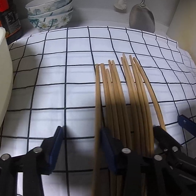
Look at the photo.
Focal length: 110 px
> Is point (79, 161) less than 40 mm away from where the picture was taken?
no
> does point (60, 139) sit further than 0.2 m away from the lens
no
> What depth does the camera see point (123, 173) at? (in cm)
6.4
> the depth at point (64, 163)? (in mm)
104
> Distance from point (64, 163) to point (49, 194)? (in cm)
4.5
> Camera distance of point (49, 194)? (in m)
0.079
